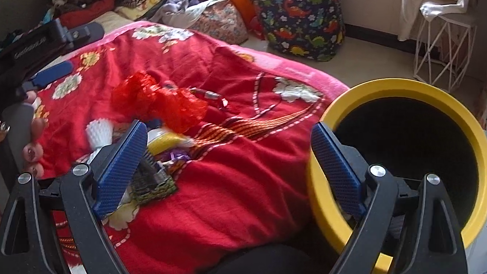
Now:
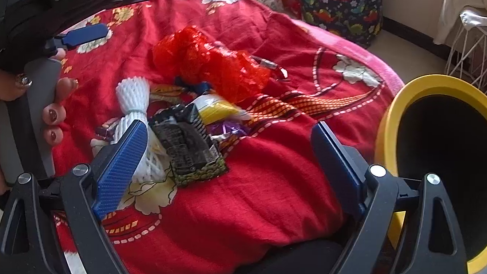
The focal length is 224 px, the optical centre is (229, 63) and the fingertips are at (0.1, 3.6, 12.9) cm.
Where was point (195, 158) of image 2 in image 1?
[147, 181]
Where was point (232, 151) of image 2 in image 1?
[181, 174]
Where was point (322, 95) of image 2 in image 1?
[261, 117]
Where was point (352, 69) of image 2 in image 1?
[291, 88]
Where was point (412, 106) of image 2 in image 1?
[352, 113]
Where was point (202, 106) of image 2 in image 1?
[151, 139]
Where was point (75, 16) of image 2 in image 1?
[35, 67]
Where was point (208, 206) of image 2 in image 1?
[163, 219]
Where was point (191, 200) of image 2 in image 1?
[150, 215]
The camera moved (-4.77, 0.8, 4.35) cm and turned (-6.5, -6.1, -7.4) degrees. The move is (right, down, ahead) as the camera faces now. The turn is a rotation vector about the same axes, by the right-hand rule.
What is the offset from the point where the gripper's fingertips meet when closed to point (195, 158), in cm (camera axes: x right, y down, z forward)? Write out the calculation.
Match in image 1: (147, 181)
Lens distortion: too large to triangulate
Depth by eye ~ 17.7 cm
Right of the camera ~ -2.9 cm
Down from the camera ~ 8.1 cm
Offset = (right, down, depth) - fingertips = (-2.9, 8.1, 17.7) - (0.1, 3.6, 12.9) = (-3.0, 4.5, 4.8) cm
Would closing now pinch that exact spot? no
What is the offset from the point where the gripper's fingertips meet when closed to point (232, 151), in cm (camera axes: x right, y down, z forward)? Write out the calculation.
Match in image 1: (181, 174)
Lens distortion: too large to triangulate
Depth by eye ~ 21.2 cm
Right of the camera ~ 0.3 cm
Down from the camera ~ 8.8 cm
Offset = (right, down, depth) - fingertips = (0.3, 8.8, 21.2) - (0.1, 3.6, 12.9) = (0.2, 5.2, 8.3) cm
Would closing now pinch that exact spot? no
